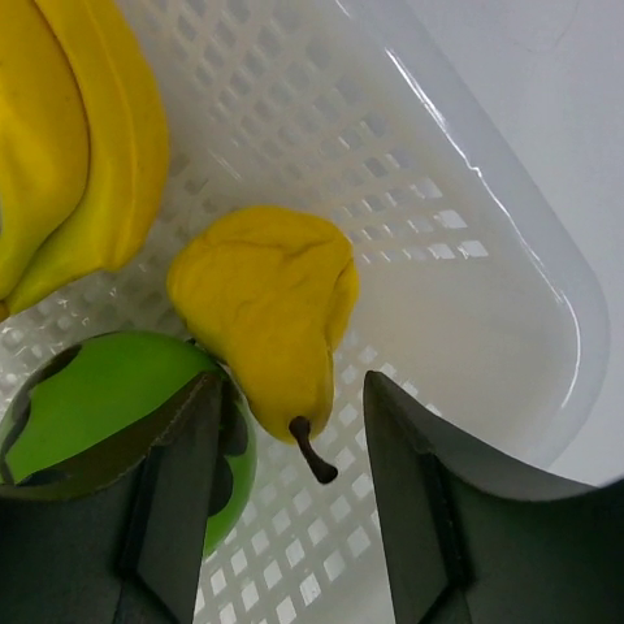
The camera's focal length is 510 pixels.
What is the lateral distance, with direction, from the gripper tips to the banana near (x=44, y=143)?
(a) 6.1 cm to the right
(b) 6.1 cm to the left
(b)

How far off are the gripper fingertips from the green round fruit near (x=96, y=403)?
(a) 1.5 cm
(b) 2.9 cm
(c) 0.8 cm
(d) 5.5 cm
(d)

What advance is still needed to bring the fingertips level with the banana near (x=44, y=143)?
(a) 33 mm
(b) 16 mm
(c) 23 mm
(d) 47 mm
(a)

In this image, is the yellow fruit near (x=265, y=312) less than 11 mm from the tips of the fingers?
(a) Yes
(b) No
(b)

